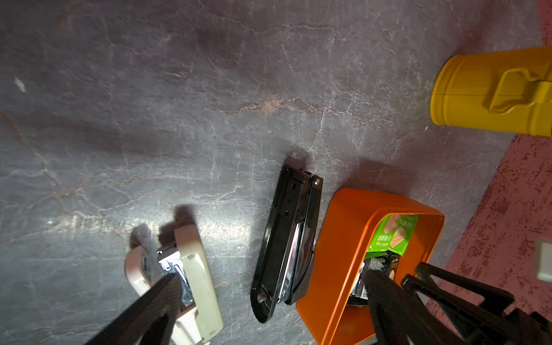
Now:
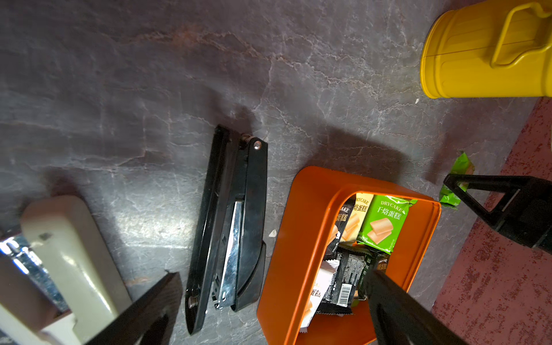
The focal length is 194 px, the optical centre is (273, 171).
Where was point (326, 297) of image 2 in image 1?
[352, 292]
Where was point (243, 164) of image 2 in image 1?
[306, 196]
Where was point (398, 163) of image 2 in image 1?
[409, 179]
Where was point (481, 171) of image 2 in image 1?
[476, 179]
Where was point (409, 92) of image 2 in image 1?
[421, 122]
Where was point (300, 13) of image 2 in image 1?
[345, 75]
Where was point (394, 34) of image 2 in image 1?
[412, 79]
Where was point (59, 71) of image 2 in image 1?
[192, 139]
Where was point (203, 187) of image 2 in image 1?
[269, 211]
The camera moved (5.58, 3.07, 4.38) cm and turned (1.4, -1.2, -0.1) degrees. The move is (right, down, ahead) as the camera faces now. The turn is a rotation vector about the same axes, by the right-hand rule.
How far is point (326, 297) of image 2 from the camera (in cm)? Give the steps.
Match in image 1: (352, 292)
Lens distortion: small, but non-square pixels can throw off triangulation
Depth ≈ 22.4 cm
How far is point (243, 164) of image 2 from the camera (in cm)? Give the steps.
Match in image 1: (306, 196)
Lens distortion: small
Corrected for the turn = (306, 196) rotated by (-1.4, 1.2, 0.1) degrees = (310, 201)
Shift in x = 310 − 243 = 67 px
Pixels from centre = 310 − 273 = 37 px
Depth = (focal length × move right − pixels from centre × move ahead) / shift = (194 × 5.58 − 37 × 4.38) / 67 = (1082.52 − 162.06) / 67 = 920.46 / 67 = 13.7 cm
